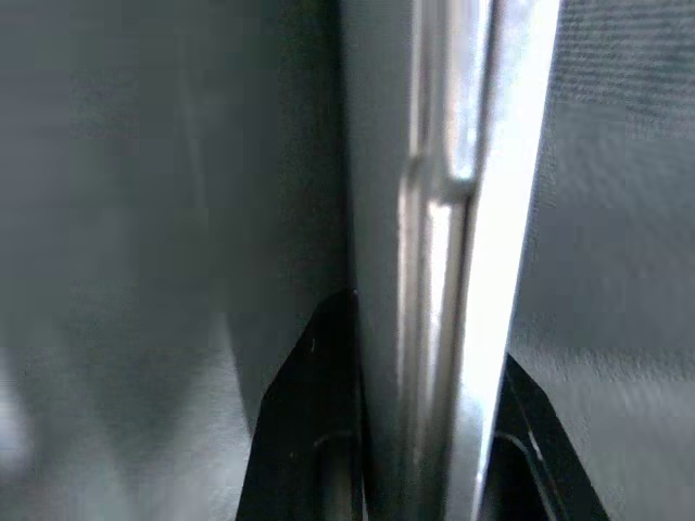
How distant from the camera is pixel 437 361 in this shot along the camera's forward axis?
0.055 metres

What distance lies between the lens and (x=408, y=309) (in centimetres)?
5.6

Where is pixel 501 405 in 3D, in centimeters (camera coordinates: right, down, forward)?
(2.3, 2.2, 6.2)

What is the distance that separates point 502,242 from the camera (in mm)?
55

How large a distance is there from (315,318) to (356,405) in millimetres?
18

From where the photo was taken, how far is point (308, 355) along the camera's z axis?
0.230ft

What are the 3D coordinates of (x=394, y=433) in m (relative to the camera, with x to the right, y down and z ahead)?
(0.007, 0.025, 0.059)

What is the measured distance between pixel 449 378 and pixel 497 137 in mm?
31

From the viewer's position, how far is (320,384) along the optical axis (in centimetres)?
6.6

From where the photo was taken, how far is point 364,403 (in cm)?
6.6

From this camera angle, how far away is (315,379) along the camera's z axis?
0.067m

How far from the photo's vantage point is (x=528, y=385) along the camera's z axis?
0.066 m

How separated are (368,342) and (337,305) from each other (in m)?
0.016

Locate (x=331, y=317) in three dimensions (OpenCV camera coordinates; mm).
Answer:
(-3, 11, 75)

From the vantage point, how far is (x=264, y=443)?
61 mm

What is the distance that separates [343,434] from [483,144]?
1.70 inches
